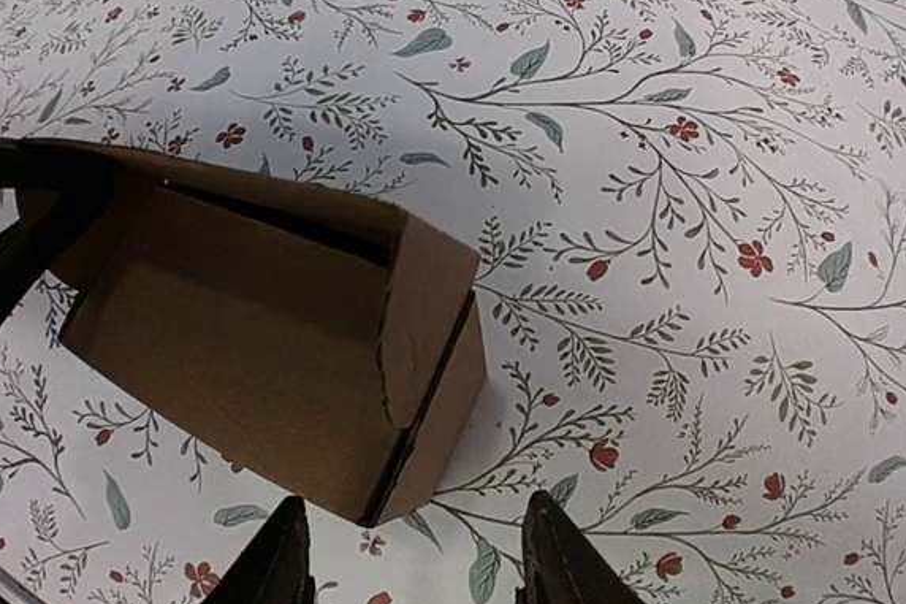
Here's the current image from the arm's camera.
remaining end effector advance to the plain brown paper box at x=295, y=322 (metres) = 0.05
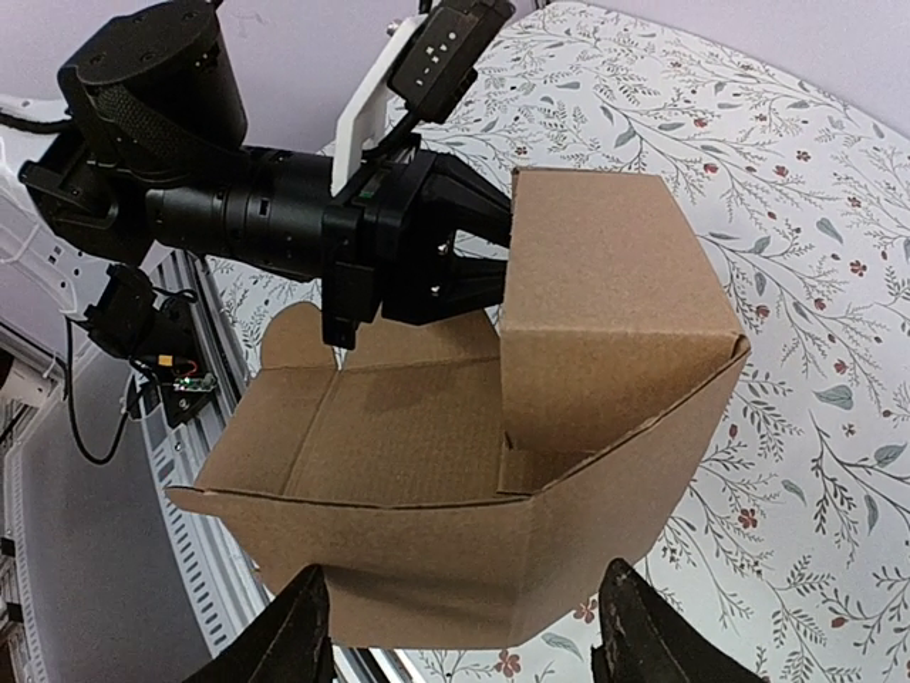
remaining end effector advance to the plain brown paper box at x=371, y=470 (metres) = 0.10
